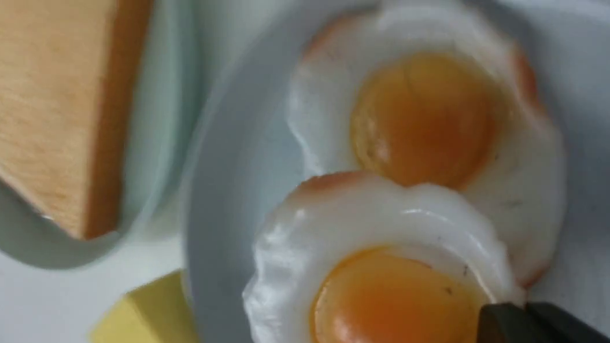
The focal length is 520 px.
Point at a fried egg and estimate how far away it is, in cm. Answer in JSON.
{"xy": [414, 109], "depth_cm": 14.0}
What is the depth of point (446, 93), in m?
0.14
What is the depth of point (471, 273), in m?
0.12
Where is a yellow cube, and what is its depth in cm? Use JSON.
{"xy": [142, 337], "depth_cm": 18.6}
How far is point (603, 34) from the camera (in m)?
0.12
